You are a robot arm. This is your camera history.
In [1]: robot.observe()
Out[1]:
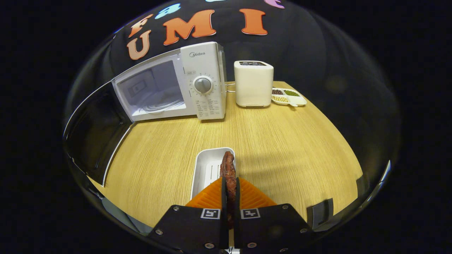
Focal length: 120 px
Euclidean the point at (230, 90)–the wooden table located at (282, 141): 38.1 centimeters
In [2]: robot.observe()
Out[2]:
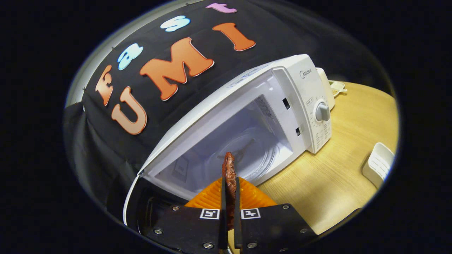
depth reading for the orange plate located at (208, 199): 8.7 centimeters
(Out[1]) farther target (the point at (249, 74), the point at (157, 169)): the point at (249, 74)
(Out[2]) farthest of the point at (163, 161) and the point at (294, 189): the point at (294, 189)
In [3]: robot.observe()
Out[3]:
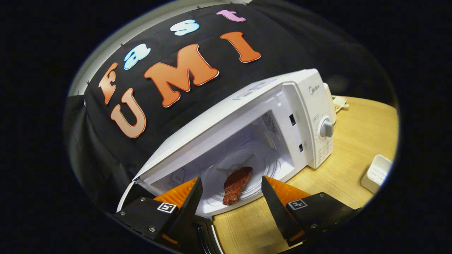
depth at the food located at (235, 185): 24.1 centimeters
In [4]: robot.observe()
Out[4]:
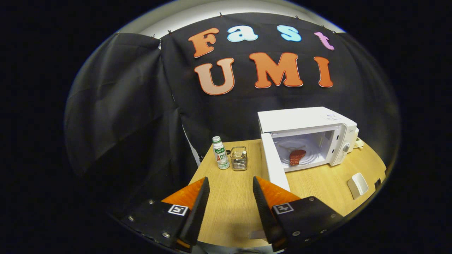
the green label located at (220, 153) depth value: 52.1 centimeters
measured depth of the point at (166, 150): 76.8 centimeters
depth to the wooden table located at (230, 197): 38.5 centimeters
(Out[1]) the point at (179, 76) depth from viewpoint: 26.2 centimeters
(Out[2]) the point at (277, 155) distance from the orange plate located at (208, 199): 23.6 centimeters
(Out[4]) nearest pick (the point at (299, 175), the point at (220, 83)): the point at (299, 175)
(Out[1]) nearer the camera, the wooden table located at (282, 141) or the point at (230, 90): the wooden table located at (282, 141)
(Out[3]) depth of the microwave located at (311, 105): 14.7 centimeters
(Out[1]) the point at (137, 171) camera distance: 22.2 centimeters
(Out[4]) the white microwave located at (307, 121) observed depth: 36.6 centimeters
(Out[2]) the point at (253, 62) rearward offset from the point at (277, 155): 27.6 centimeters
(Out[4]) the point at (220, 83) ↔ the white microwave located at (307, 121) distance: 65.8 centimeters
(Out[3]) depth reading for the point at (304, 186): 21.0 centimeters
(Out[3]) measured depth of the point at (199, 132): 15.2 centimeters
